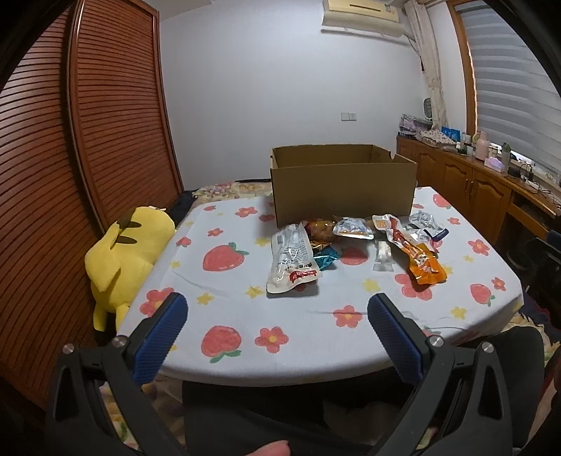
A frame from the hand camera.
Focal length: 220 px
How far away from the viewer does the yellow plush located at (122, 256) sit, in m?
About 0.53 m from the camera.

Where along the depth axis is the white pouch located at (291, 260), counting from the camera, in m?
I'd say 0.32 m.

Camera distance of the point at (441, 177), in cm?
139 cm or so.

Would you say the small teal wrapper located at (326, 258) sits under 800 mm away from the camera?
Yes

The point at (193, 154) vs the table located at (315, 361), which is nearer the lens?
Going with the table located at (315, 361).

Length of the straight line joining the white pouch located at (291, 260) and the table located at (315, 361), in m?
Looks like 0.16 m.

